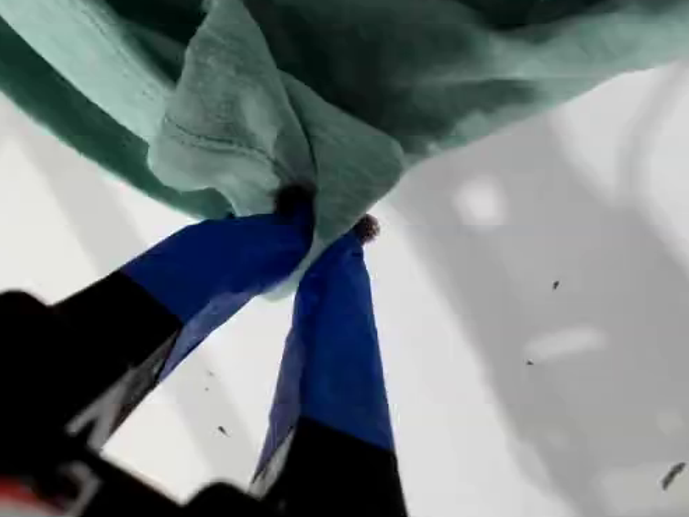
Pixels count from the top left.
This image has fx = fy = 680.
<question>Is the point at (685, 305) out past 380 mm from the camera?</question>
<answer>No</answer>
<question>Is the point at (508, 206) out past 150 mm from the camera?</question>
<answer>Yes</answer>
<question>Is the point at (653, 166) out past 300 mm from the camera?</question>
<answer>No</answer>
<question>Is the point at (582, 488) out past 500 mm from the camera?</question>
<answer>No</answer>
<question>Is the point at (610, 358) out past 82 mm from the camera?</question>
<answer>Yes</answer>
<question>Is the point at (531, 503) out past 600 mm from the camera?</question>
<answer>No</answer>
